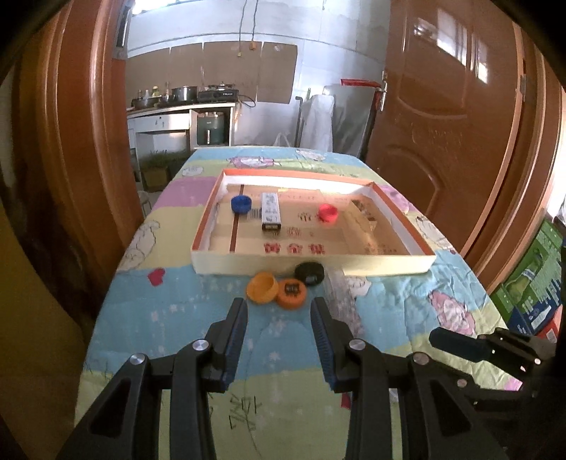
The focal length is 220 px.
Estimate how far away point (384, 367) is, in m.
0.062
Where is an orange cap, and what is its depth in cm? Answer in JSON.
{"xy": [292, 296], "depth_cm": 19.9}
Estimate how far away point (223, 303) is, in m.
0.195
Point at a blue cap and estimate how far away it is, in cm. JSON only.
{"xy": [242, 202], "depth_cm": 30.3}
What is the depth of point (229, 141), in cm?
160.2
